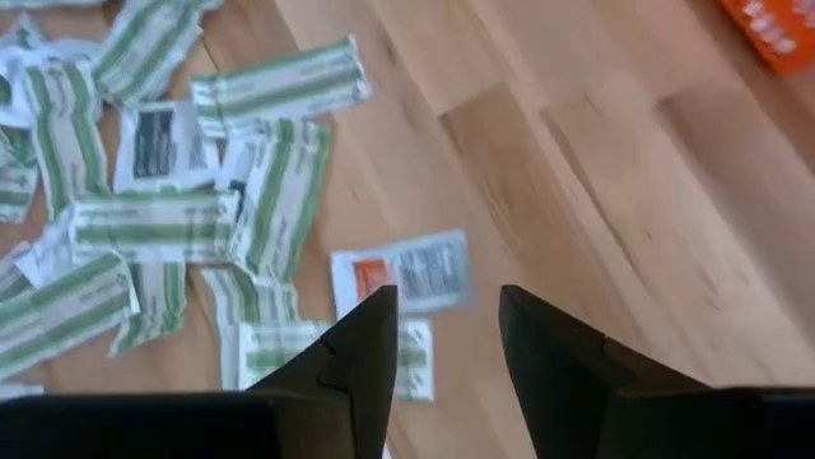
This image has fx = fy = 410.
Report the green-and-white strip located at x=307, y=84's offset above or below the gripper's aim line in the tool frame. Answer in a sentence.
The TCP, moving up or down in gripper coordinates to center on the green-and-white strip located at x=307, y=84, needs to go 5.1 centimetres up.

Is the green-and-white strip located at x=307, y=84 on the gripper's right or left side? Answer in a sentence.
Horizontally, the green-and-white strip located at x=307, y=84 is offset from the gripper to the left.

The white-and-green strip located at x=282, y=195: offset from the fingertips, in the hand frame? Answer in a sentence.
Your fingertips get to the white-and-green strip located at x=282, y=195 if you move the hand 7.5 centimetres to the left, 0.1 centimetres up and 9.4 centimetres forward.

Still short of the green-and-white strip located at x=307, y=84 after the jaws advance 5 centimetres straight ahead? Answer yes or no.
Yes

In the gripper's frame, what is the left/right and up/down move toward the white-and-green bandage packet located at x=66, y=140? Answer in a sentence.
To aim the arm at the white-and-green bandage packet located at x=66, y=140, jog it 19.2 centimetres to the left and 2.4 centimetres up.

